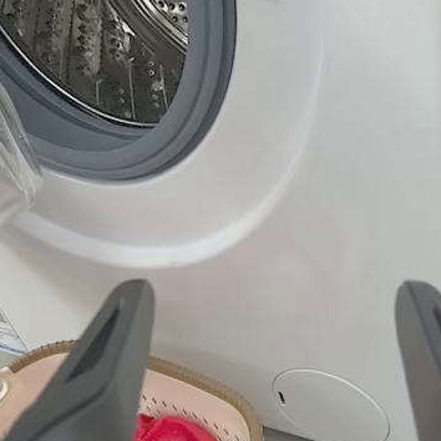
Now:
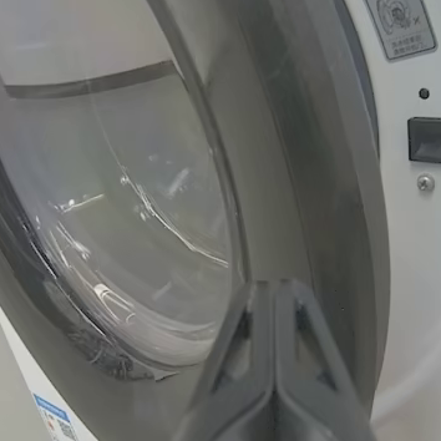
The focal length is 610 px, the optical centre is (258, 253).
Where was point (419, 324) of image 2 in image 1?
[284, 119]
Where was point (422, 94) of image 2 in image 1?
out of view
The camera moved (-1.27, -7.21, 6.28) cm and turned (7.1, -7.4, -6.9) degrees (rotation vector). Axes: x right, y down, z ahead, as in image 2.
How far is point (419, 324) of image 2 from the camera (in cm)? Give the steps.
In image 1: (284, 119)
Lens distortion: small
Corrected for the turn = (284, 119) rotated by (-7.1, 7.4, 6.9) degrees = (374, 204)
Disparity in y = 204 - 324 = -120 px
Pixels from centre = 204 - 253 = -49 px
Depth = (focal length * move down - pixels from centre * move ahead) / disparity = (610 * (-7.21) - (-49) * 6.28) / (-120) = (-4398.1 - (-307.72)) / (-120) = -4090.38 / (-120) = 34.1 cm
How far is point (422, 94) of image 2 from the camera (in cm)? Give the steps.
In image 1: out of view, so can't triangulate
Depth by eye ≈ 28.8 cm
